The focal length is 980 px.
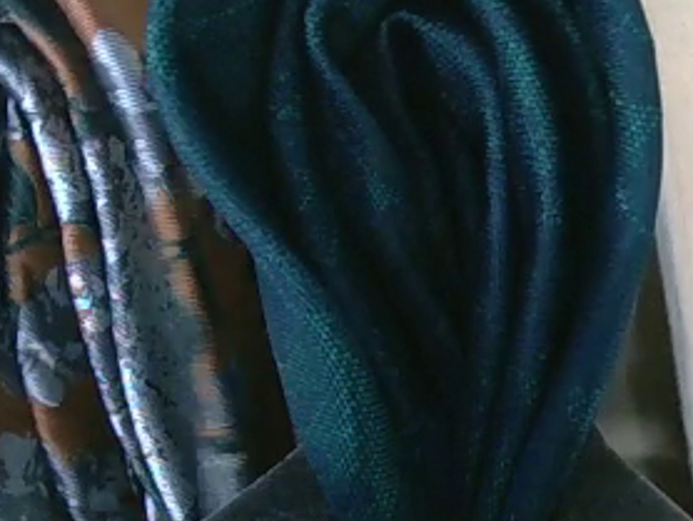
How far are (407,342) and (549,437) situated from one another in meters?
0.016

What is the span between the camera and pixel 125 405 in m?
0.140

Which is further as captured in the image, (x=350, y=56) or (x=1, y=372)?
(x=1, y=372)

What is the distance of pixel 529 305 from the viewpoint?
8.7 cm

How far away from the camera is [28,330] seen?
0.155 meters

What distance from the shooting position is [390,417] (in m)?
0.089

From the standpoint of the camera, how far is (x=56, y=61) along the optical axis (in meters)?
0.132

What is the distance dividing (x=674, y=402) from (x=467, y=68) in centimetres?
9.9

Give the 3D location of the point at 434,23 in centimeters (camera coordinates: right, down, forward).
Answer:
(0.8, -2.2, 9.2)

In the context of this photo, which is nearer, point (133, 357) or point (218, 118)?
point (218, 118)

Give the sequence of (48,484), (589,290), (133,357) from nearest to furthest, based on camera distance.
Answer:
(589,290)
(133,357)
(48,484)

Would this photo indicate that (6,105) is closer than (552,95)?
No

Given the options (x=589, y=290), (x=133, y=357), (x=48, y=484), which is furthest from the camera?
(x=48, y=484)

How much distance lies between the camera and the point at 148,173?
0.409 feet

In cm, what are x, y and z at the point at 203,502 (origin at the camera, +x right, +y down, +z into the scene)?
(-1.8, 3.2, 13.3)

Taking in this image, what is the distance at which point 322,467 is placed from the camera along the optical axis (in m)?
0.090

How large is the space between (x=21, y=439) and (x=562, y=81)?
0.102 metres

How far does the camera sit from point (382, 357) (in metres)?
0.089

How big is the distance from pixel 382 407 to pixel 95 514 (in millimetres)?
78

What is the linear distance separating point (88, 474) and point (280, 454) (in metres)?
0.035

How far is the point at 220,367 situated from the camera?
129mm

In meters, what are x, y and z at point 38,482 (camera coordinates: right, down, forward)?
(-0.044, 0.033, 0.153)
